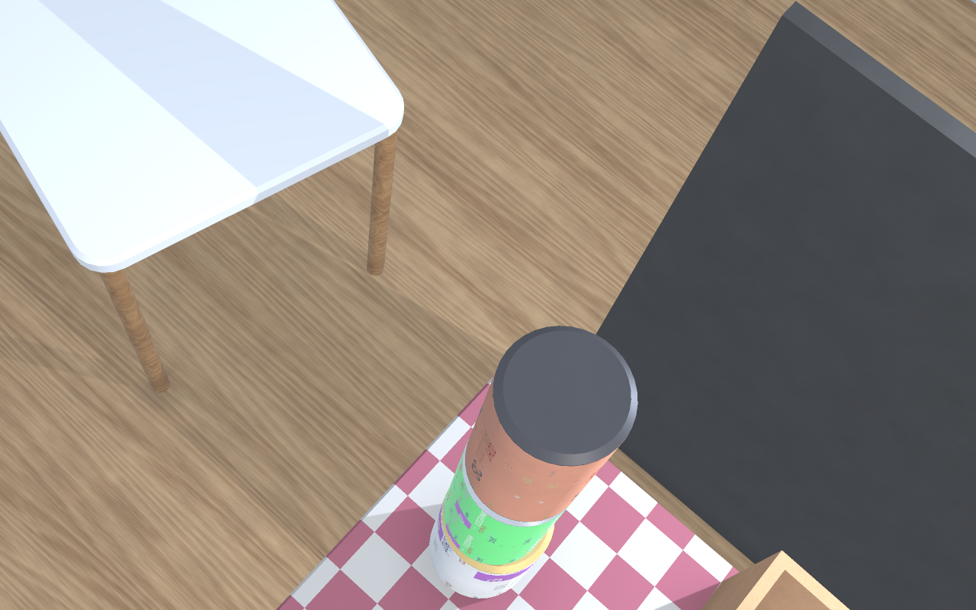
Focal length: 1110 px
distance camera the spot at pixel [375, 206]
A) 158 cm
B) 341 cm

A) 158 cm

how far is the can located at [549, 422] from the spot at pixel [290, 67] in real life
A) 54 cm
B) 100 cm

B) 100 cm

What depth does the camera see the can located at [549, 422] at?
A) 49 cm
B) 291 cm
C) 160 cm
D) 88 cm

A) 49 cm

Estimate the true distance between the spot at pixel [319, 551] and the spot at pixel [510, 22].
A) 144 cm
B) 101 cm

B) 101 cm

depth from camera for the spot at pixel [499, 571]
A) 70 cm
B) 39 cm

A) 70 cm

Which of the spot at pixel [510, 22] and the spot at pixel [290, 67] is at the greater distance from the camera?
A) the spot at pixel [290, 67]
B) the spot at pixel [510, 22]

B) the spot at pixel [510, 22]

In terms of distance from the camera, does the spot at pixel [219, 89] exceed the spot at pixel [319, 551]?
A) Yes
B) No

B) No

